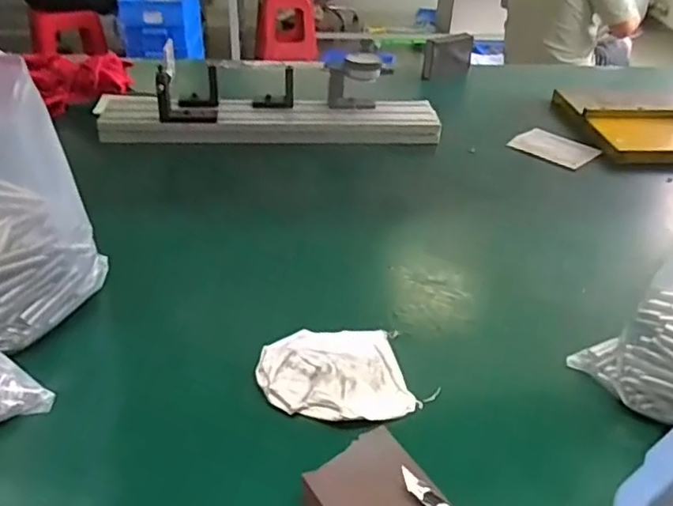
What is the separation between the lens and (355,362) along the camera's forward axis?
0.504 m

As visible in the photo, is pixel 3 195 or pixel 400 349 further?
pixel 400 349

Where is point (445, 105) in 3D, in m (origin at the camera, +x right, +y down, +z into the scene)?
(0.215, -0.290, 1.195)

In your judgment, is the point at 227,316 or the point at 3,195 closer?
the point at 3,195

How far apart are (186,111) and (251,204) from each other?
0.569 feet

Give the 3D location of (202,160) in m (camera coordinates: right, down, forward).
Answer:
(-0.204, -0.140, 0.924)

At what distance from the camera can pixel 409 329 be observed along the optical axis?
1.050 m

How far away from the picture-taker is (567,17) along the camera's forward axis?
260.5 cm

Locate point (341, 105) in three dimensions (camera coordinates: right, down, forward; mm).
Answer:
(8, -228, 941)

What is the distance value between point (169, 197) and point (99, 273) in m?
0.353

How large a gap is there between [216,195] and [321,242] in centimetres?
19.1

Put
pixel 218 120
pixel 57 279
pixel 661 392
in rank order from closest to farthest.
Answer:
pixel 661 392, pixel 57 279, pixel 218 120

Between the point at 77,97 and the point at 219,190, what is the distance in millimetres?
298

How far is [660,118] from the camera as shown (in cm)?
101.3

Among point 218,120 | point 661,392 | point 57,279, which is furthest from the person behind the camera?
point 218,120

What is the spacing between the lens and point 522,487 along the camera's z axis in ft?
1.355

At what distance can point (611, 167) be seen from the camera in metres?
0.914

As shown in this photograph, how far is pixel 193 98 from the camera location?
3.057ft

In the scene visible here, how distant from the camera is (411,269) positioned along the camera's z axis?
1.051 meters

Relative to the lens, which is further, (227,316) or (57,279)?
(227,316)

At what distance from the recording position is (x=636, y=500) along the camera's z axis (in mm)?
294

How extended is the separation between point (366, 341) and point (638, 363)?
0.697 ft

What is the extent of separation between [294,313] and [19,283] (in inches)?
23.00
